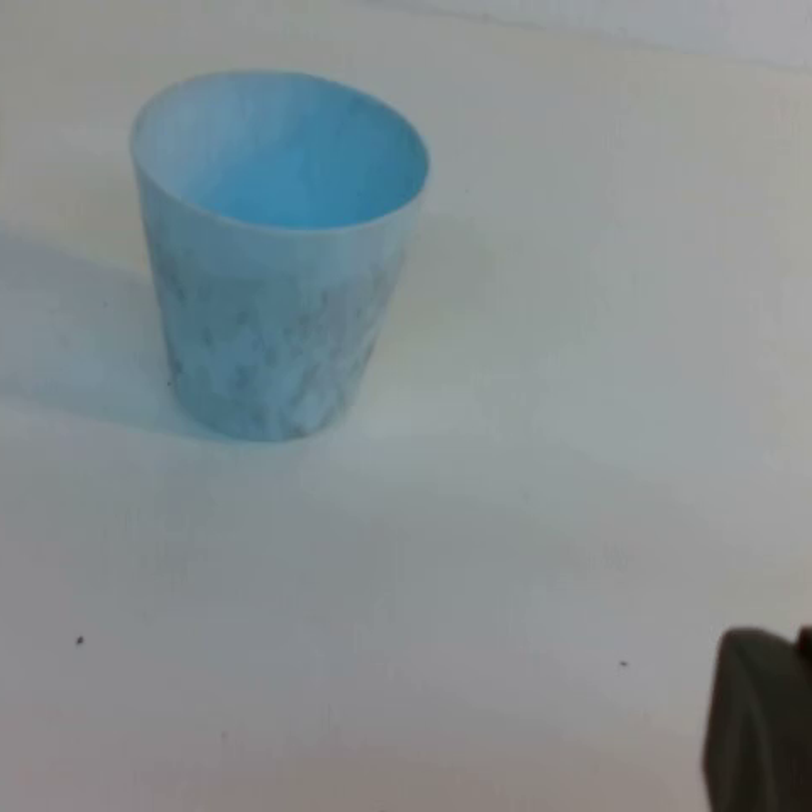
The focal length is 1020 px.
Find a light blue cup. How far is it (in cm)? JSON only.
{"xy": [274, 246], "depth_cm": 23.5}
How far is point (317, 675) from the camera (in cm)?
25.3
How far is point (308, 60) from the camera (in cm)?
44.1
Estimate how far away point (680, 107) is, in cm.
46.2
